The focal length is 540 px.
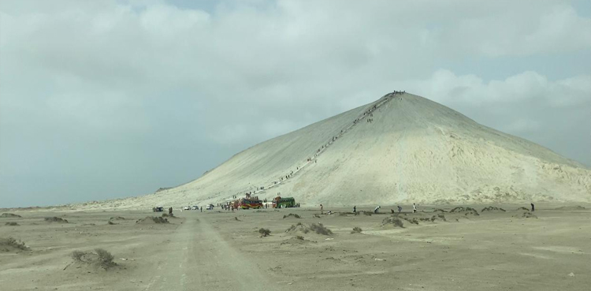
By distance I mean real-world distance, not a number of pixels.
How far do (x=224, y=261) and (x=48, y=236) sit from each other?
20.9 m

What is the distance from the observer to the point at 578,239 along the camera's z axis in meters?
26.2

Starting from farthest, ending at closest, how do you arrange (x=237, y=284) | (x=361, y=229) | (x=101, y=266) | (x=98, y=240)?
(x=361, y=229) > (x=98, y=240) > (x=101, y=266) > (x=237, y=284)

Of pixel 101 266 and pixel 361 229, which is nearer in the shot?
pixel 101 266

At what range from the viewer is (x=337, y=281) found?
1467 cm

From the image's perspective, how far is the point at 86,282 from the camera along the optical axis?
15062 mm

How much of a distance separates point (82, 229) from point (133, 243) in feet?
51.0

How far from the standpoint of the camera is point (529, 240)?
26578 millimetres

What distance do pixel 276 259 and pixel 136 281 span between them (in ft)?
21.5

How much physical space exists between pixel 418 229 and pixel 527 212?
2101 centimetres

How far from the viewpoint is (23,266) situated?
1930cm

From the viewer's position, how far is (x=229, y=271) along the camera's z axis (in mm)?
16562

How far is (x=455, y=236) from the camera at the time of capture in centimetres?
2964

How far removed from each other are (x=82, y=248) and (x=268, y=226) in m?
20.1

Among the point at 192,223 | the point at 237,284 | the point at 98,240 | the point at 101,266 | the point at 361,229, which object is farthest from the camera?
the point at 192,223

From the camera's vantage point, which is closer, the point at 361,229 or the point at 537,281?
the point at 537,281

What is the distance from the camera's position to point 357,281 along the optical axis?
47.9ft

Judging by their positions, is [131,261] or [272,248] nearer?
[131,261]

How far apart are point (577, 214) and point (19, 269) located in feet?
177

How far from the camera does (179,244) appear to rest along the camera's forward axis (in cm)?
2775

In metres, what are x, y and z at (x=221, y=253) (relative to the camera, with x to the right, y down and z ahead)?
(-3.11, 4.51, 22.48)

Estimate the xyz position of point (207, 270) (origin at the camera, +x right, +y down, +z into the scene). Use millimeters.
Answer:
(-2756, 3931, 16875)

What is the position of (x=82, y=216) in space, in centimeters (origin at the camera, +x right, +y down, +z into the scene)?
(-3123, 1039, 7881)
